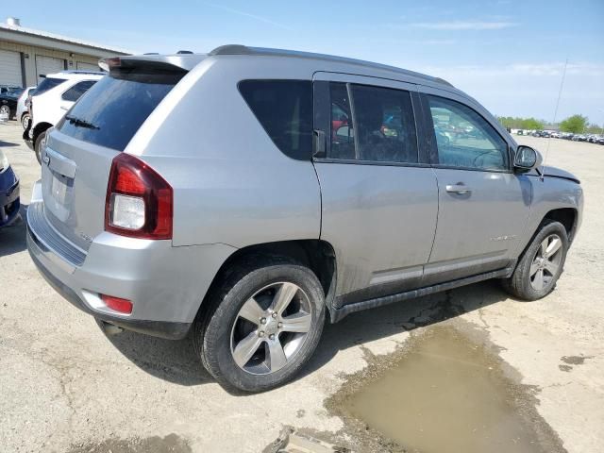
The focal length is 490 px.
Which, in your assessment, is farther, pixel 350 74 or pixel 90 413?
pixel 350 74

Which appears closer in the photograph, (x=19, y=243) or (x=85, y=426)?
(x=85, y=426)

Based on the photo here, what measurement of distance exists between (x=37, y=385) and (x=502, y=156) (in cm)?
375

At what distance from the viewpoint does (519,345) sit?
157 inches

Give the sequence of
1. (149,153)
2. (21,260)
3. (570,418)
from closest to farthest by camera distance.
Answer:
1. (149,153)
2. (570,418)
3. (21,260)

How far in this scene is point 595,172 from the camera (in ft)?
62.0

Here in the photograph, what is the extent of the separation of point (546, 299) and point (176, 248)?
4136 mm

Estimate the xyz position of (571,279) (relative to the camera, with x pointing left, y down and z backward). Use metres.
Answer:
(-3.10, 0.61, -5.69)

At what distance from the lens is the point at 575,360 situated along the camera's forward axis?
382 cm

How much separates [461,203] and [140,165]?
7.67ft

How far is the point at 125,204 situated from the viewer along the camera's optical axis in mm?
2408

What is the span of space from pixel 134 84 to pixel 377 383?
2412mm

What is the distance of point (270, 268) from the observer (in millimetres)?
2789

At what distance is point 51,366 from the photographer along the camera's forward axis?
3.06 meters

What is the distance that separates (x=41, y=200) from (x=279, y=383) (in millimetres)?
1997

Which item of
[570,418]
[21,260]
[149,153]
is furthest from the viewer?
[21,260]

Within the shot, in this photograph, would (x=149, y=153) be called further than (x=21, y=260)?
No

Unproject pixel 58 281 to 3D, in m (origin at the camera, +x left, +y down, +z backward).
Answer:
(1.33, 0.30, -2.70)

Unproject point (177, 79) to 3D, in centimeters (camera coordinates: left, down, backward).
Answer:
(67, -79, -267)

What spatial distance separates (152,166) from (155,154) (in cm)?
7

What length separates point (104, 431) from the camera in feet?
8.43

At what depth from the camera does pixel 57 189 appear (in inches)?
116

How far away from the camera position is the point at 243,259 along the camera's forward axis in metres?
2.79
